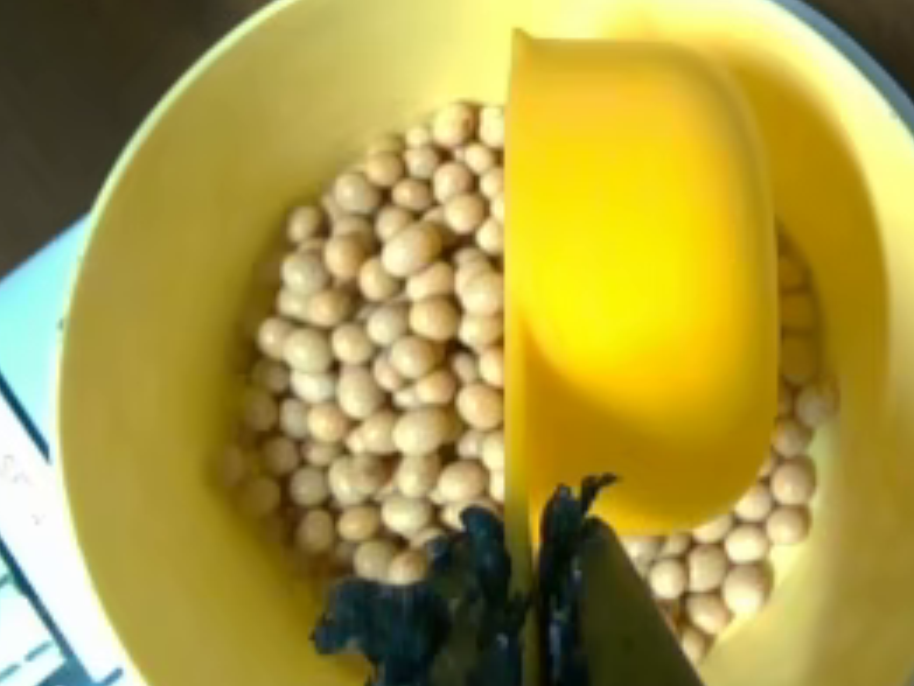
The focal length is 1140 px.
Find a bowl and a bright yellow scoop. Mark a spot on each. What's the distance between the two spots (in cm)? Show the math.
Bowl: pixel (383, 43), depth: about 17.0 cm
Bright yellow scoop: pixel (639, 236), depth: about 11.4 cm
Gap across the image: about 4.1 cm
Depth gap = 17.0 - 11.4 = 5.6 cm
Straight-line distance = sqrt(gap across the image^2 + depth gap^2) = sqrt(4.1^2 + 5.6^2) = 6.9 cm
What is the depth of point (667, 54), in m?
0.13
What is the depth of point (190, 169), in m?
0.16
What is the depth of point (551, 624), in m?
0.08
